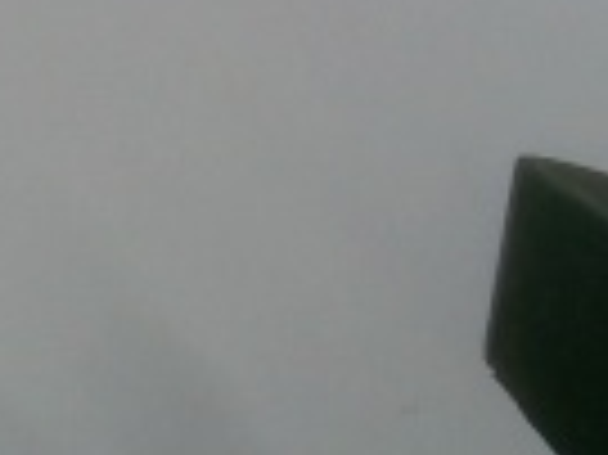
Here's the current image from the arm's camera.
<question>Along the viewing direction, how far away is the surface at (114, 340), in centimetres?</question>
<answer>~20.6 centimetres</answer>
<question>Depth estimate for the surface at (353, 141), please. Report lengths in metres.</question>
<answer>~0.247 metres</answer>
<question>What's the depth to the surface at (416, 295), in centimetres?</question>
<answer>~22.4 centimetres</answer>
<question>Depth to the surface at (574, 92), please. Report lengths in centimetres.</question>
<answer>~26.6 centimetres</answer>
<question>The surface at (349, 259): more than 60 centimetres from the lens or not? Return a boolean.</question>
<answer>False</answer>
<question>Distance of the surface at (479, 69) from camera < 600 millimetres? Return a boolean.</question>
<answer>True</answer>
